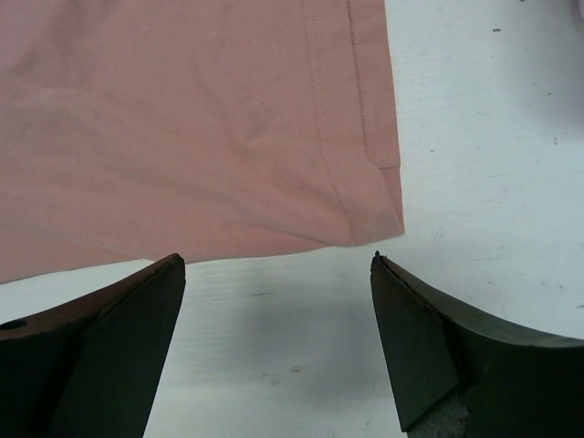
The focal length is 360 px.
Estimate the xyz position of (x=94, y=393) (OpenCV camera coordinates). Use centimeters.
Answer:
(-4.6, 3.9, 8.2)

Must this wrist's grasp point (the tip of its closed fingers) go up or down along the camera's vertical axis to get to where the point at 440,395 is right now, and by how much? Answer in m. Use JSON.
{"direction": "down", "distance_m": 0.023}

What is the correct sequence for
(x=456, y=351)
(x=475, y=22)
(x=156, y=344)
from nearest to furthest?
1. (x=456, y=351)
2. (x=156, y=344)
3. (x=475, y=22)

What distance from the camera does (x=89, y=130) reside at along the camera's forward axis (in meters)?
0.211

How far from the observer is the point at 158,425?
0.228 metres

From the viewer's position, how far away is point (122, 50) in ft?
0.683

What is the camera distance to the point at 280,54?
208 mm

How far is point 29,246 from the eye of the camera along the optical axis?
0.718ft

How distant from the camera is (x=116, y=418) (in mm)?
92

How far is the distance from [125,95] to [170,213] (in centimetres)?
7.5

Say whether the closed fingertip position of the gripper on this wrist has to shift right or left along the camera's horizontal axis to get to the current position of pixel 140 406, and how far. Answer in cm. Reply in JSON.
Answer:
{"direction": "left", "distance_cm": 4.0}

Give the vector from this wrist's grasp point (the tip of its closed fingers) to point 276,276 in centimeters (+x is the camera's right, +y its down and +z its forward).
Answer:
(-0.4, 1.5, 7.1)

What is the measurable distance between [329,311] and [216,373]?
0.082 m

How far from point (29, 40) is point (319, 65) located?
170 millimetres

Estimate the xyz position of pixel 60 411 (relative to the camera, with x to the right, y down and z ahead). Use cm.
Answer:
(-4.6, 3.8, 7.1)

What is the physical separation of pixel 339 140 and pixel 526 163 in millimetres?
112

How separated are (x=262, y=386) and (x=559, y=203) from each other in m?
0.214

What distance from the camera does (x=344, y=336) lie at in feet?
0.728

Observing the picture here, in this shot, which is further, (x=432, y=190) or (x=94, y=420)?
(x=432, y=190)

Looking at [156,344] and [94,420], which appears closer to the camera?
[94,420]

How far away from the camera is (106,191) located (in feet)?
0.701

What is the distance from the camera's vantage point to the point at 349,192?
0.210 metres

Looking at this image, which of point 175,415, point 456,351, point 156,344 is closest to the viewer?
point 456,351

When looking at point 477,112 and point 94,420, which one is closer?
point 94,420

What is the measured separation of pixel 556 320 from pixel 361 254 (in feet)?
0.418

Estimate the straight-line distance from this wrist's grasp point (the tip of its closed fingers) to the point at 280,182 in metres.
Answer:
0.075

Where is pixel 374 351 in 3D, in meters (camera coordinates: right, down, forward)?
(0.051, 0.079, 0.222)
